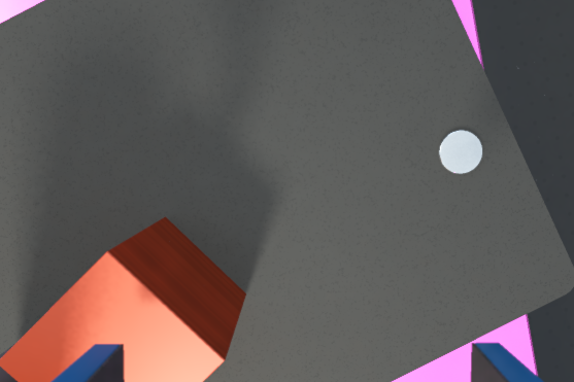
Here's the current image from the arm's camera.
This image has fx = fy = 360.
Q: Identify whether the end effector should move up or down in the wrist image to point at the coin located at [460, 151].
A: up
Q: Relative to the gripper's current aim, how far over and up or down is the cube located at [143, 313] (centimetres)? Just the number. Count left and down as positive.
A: +5.3, -0.8
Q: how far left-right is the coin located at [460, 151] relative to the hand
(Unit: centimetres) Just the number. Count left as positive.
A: -7.8
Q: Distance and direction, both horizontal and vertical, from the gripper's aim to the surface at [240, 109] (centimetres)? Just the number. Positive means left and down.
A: +2.8, -8.3
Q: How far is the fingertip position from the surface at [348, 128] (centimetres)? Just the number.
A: 10.6
